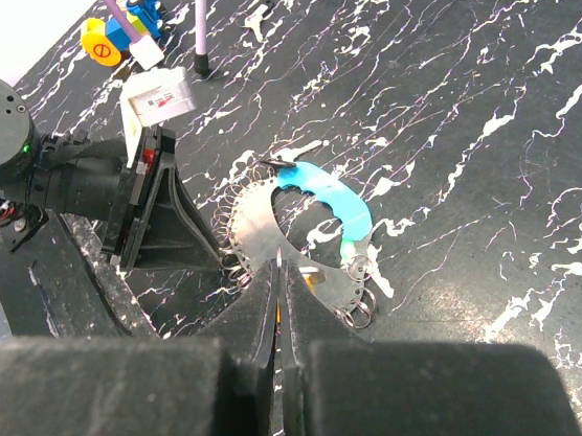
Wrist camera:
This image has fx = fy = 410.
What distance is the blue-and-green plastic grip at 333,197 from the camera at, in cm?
38.4 cm
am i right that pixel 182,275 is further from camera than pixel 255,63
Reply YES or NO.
NO
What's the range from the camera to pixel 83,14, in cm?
73.9 cm
